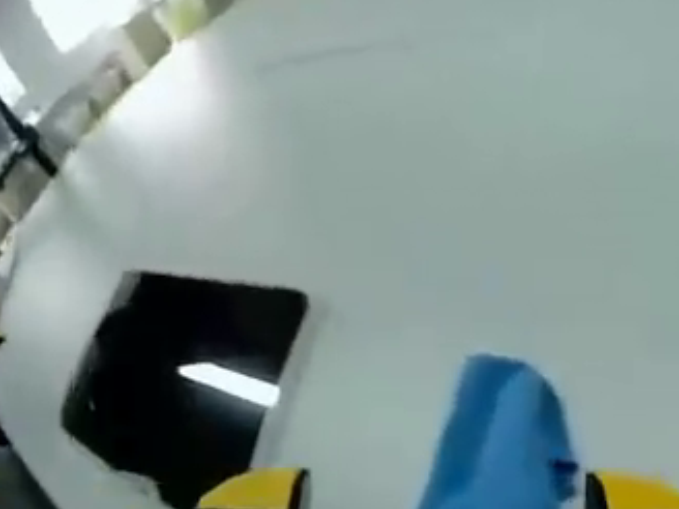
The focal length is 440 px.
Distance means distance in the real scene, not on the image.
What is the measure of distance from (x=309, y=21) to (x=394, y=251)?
0.56 metres

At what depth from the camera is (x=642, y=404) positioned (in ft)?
0.52

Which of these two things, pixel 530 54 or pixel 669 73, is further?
pixel 530 54

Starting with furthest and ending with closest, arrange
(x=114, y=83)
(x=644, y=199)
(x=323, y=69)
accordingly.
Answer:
1. (x=114, y=83)
2. (x=323, y=69)
3. (x=644, y=199)

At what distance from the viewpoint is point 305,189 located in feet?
1.16

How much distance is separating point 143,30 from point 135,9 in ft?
0.95

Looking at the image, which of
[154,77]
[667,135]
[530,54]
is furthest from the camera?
[154,77]

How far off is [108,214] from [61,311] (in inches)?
5.56

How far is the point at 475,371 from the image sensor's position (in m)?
0.19

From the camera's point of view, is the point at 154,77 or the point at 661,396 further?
the point at 154,77

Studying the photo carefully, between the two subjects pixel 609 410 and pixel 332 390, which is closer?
pixel 609 410

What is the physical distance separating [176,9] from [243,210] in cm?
451.3

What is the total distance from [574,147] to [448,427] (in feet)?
0.71

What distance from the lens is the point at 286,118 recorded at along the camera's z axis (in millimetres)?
448

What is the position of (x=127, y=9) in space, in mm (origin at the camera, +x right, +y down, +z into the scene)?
(-2663, -2864, 4152)

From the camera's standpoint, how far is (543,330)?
0.20 m

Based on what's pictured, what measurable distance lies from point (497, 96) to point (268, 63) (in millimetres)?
380

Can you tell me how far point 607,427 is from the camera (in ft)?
0.52

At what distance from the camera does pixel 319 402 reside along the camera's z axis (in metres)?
0.23

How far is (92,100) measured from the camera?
414.9 centimetres

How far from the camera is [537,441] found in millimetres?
150

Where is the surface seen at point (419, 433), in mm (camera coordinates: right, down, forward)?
(37, 87, 198)

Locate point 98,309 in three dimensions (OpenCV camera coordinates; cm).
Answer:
(-24.2, 4.9, 38.3)
